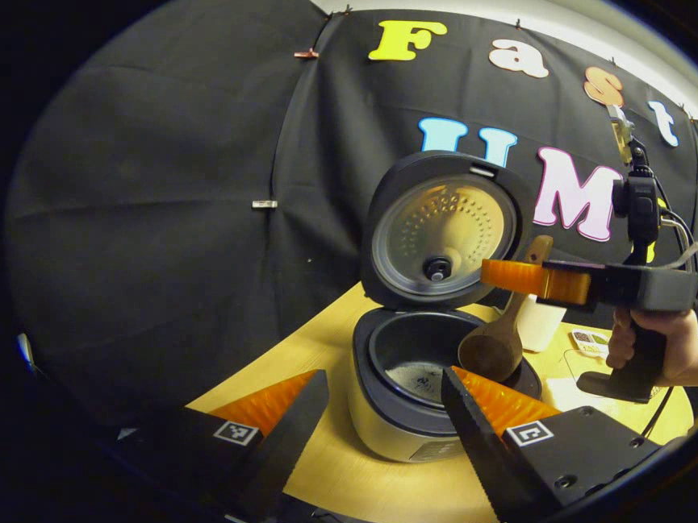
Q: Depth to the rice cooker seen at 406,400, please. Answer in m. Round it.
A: 0.21
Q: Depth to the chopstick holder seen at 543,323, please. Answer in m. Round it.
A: 0.46
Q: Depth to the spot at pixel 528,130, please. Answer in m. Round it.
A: 0.59
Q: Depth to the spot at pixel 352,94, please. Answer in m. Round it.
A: 0.76
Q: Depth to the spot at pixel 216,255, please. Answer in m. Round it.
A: 0.74
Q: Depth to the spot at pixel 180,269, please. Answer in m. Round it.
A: 0.63
